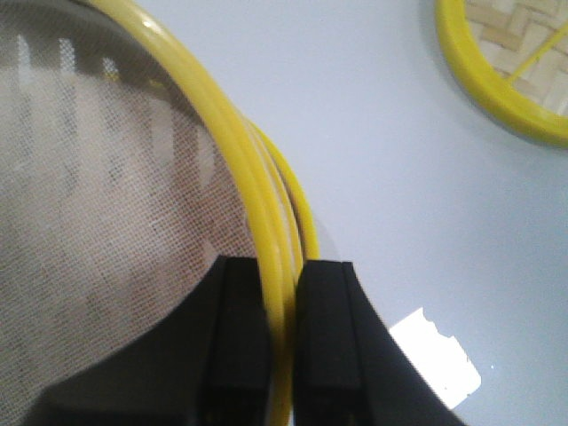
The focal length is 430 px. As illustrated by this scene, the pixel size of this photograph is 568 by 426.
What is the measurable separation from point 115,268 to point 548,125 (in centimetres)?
30.7

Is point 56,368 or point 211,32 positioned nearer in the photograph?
point 56,368

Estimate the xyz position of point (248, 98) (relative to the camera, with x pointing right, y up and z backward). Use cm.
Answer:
(-2.6, 6.6, -30.6)

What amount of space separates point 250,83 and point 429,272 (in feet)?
0.587

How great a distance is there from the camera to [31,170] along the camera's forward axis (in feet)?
0.489

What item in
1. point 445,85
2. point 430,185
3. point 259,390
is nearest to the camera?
point 259,390

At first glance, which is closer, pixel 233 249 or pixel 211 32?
pixel 233 249

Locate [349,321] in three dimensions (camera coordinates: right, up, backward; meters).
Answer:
(0.013, -0.026, -0.088)

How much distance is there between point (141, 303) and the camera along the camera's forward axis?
144 mm

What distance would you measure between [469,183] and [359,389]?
270mm

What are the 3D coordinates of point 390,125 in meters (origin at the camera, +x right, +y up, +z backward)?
(0.077, 0.049, -0.315)

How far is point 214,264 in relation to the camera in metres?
0.108

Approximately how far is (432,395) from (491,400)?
0.248 meters

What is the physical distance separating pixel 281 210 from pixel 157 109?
0.220 feet

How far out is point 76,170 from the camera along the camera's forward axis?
14.8cm

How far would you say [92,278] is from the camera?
0.147m

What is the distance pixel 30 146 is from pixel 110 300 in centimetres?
5.9

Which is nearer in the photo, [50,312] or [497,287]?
[50,312]

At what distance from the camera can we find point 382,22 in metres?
0.338

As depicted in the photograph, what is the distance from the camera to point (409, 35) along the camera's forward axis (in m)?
0.337

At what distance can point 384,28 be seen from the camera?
33.6cm

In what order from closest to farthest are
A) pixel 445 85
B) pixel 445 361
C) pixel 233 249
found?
1. pixel 233 249
2. pixel 445 361
3. pixel 445 85

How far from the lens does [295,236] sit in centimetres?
11.0
